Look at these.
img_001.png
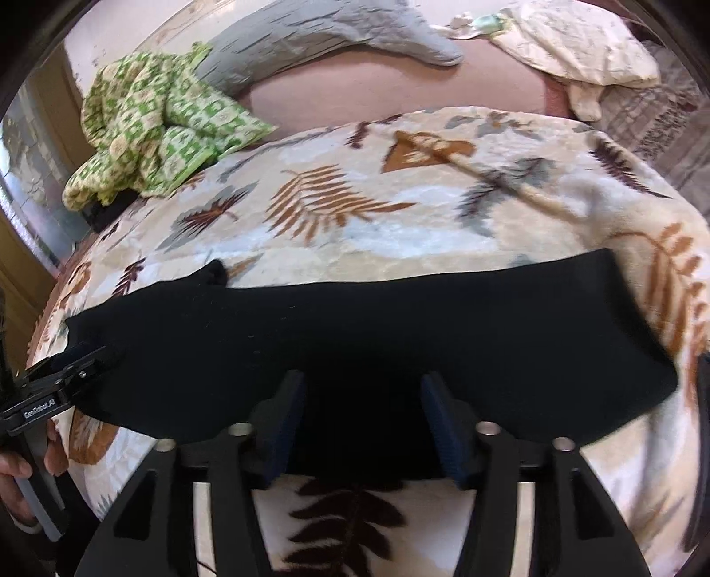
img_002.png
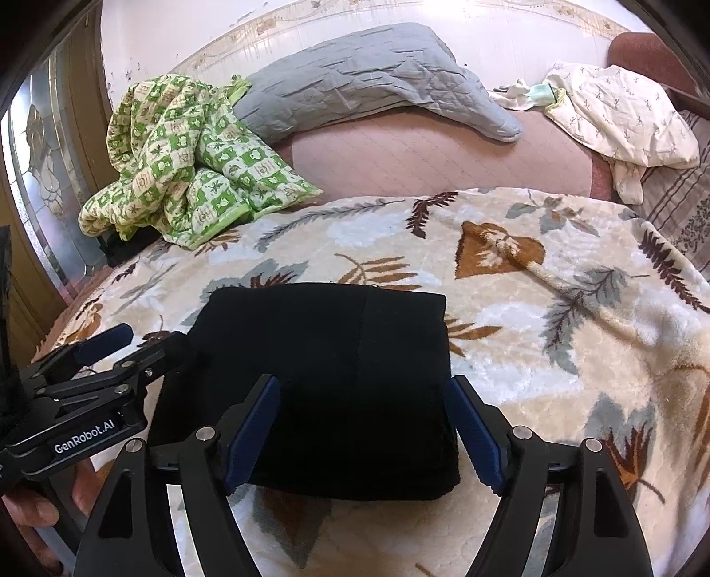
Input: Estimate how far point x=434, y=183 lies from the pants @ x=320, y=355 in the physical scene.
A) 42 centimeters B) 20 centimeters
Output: A) 42 centimeters
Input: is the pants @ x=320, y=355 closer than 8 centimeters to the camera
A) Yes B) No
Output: B) No
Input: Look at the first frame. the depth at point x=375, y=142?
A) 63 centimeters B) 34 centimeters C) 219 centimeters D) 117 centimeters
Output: B) 34 centimeters
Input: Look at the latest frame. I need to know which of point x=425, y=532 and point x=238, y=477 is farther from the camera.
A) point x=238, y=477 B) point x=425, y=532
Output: B) point x=425, y=532
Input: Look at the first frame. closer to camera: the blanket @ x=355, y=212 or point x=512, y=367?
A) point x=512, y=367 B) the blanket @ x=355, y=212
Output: A) point x=512, y=367
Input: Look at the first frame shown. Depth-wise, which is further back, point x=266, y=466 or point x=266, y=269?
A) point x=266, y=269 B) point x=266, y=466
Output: A) point x=266, y=269
